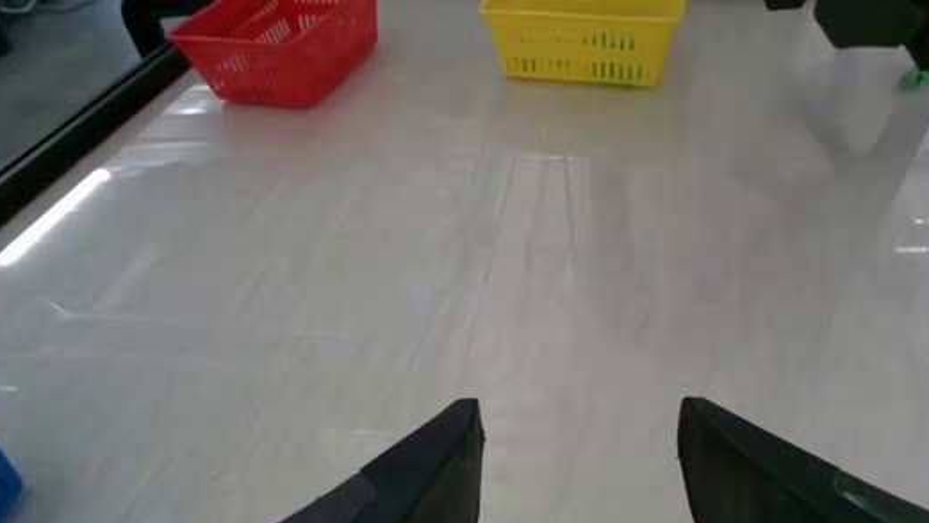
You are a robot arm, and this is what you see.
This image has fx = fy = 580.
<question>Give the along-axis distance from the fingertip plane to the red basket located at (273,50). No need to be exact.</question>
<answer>It's 36 centimeters.</answer>
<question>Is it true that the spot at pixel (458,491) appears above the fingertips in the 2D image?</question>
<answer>No.</answer>
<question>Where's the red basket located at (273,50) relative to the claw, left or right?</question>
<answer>Looks like left.</answer>
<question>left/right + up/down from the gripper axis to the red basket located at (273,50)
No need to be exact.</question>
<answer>Shift 19 centimeters to the left and 10 centimeters up.</answer>
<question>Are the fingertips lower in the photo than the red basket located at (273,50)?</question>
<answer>Yes.</answer>
